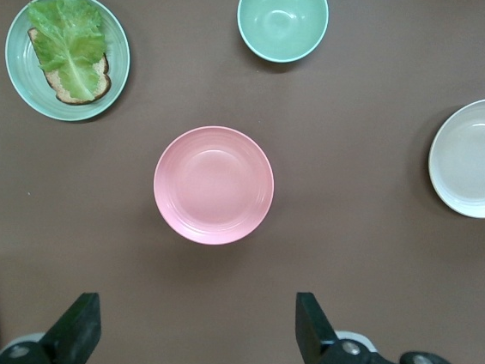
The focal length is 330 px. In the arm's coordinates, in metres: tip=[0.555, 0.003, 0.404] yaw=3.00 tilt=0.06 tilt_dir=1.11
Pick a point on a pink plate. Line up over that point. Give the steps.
Pink plate: at (214, 184)
Going straight down, the gripper lands at: (218, 176)
Error right in the picture ≈ -0.008 m
Error up in the picture ≈ -0.014 m
Picture right, in the arm's axes = (cos(yaw), sin(yaw)) = (cos(3.00), sin(3.00)) = (-0.990, 0.141)
Picture up, in the arm's axes = (-sin(yaw), cos(yaw)) = (-0.141, -0.990)
Move = error right · picture right + error up · picture up = -0.008 · (-0.990, 0.141) + (-0.014) · (-0.141, -0.990) = (0.010, 0.013) m
New position = tip + move = (0.555, 0.003) + (0.010, 0.013) = (0.565, 0.016) m
Distance to move = √(0.010² + 0.013²) = 0.016 m
Lined up to begin with (within 0.02 m)? 0.016 < 0.02, so yes
